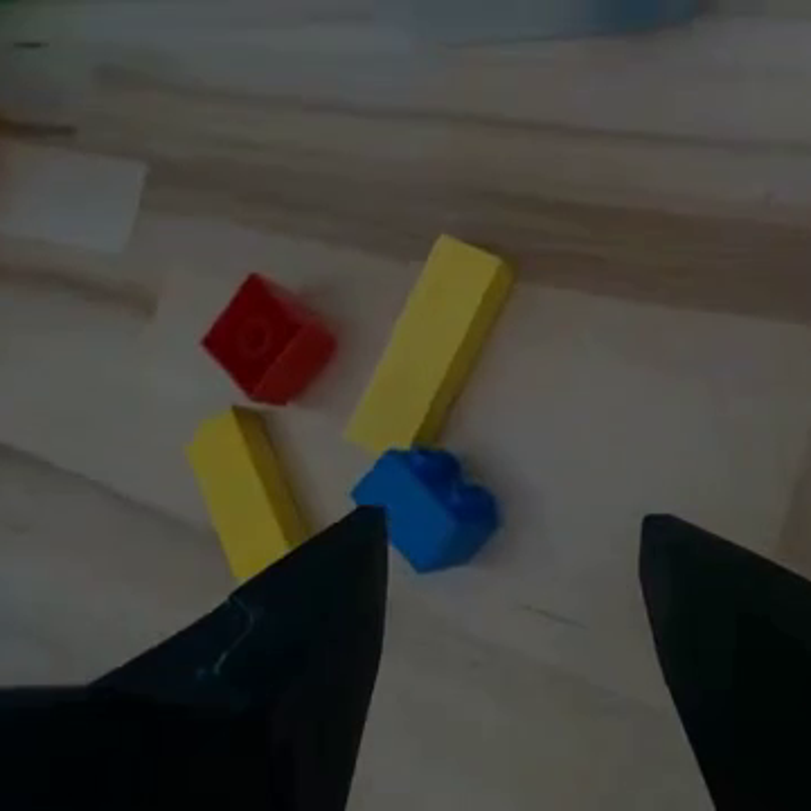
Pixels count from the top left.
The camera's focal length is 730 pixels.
<question>For a person facing the camera, which one is on their right, the blue block located at (429, 505) or the red block located at (266, 339)?
1: the red block
2: the blue block</question>
<answer>1</answer>
<question>If a cursor moved straight across the picture from right to left, would it pass the red block located at (266, 339) before the blue block located at (429, 505)?
1: yes
2: no</question>
<answer>2</answer>
